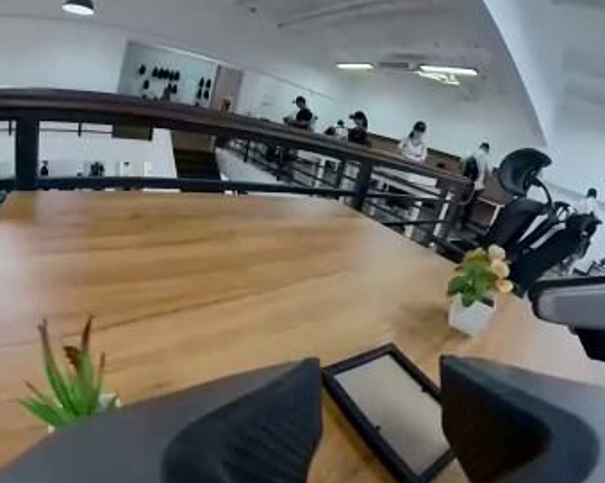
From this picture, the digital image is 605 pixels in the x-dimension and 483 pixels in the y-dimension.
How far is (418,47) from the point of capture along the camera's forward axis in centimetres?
391.0

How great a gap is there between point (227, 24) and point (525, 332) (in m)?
6.464

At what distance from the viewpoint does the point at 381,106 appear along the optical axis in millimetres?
5314

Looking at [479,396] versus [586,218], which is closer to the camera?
[479,396]

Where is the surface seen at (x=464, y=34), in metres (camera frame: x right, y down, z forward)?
(2.274, -3.213, 2.946)

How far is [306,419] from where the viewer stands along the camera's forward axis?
0.284ft

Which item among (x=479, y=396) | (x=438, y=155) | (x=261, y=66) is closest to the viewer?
(x=479, y=396)

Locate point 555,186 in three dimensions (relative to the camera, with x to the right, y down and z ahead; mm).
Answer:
(4247, -952, 3236)

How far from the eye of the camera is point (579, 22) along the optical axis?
145.7 cm

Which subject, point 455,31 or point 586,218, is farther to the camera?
point 455,31

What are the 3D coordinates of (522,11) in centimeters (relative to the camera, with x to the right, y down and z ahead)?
(165.3, -193.6, 128.3)

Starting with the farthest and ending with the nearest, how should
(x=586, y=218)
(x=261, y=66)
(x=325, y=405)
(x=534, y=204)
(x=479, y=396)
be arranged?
(x=261, y=66) > (x=586, y=218) > (x=534, y=204) > (x=325, y=405) > (x=479, y=396)

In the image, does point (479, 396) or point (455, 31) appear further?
point (455, 31)

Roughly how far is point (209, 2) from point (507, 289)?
6310 millimetres

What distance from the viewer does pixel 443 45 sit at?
3.475m

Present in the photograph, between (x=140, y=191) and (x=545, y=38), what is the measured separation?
3.699 meters

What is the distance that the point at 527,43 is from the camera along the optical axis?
152.7 cm

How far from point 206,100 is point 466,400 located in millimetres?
7078

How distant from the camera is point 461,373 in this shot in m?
0.072

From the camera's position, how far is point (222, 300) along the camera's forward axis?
369 mm

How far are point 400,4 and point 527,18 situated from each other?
229.6 centimetres

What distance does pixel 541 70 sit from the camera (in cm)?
191.0

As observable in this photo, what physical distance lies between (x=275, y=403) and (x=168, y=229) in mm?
517
